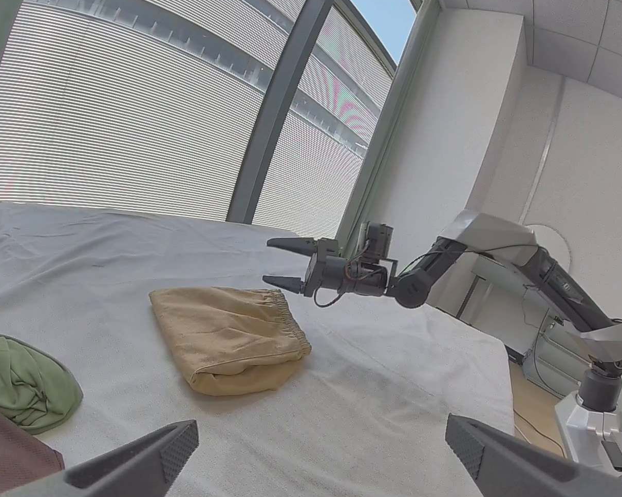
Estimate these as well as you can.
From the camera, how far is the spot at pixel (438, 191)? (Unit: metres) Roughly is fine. 1.96
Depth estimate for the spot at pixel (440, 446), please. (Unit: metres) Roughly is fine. 0.31
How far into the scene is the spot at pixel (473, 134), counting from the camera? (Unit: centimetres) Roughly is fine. 182
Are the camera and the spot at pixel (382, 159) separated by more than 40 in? yes
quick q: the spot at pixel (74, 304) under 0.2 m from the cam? no
